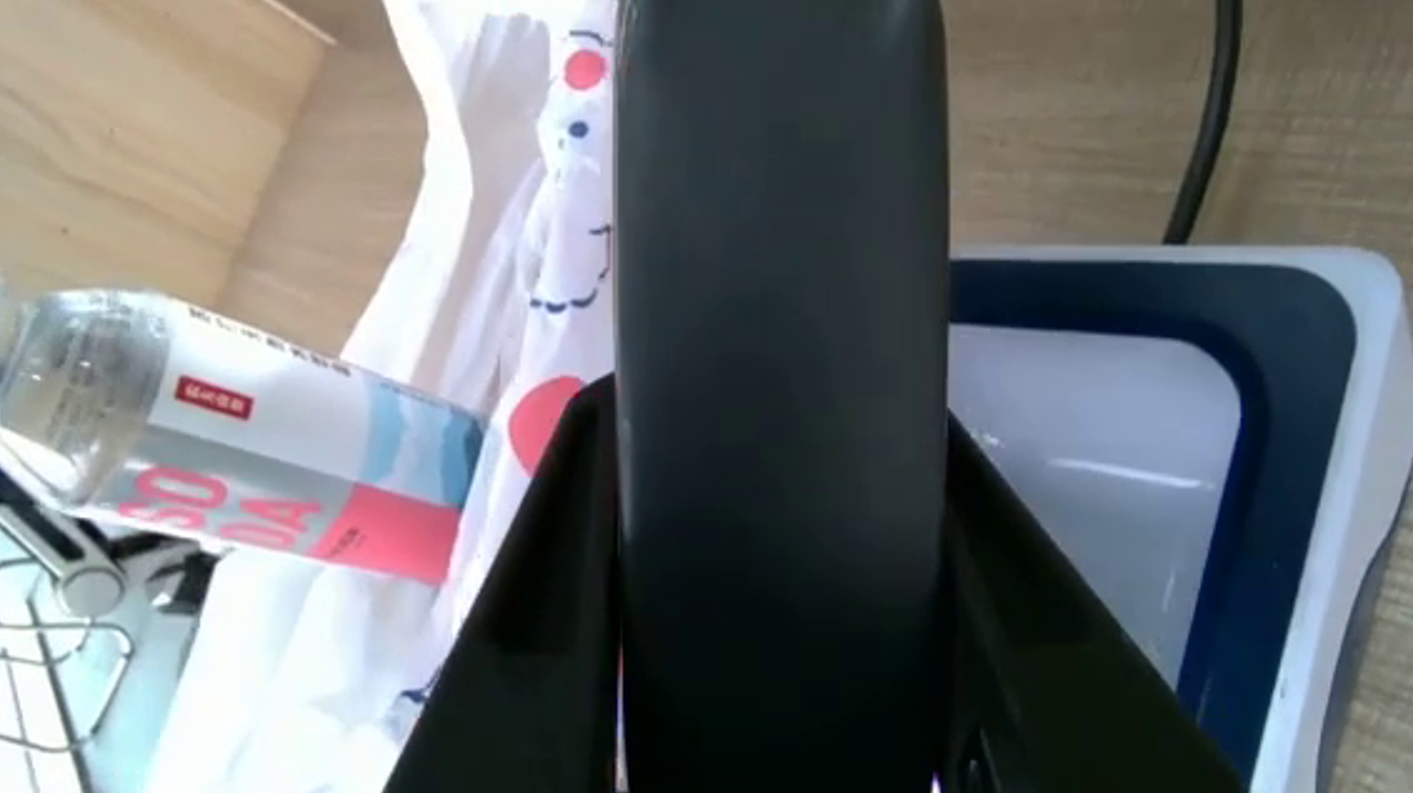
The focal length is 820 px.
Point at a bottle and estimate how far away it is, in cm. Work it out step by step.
Position in the image: (171, 424)
Edges: (143, 527), (188, 306)
Span in the image = √((188 − 143)² + (527 − 306)²) = 226 px
Actual span ≈ 5.3 cm
Depth = focal length × actual span ÷ span in the image = 820 × 5.3 ÷ 226 = 19.2 cm
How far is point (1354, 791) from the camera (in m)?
0.142
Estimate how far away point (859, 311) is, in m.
0.081
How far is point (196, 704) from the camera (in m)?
0.258
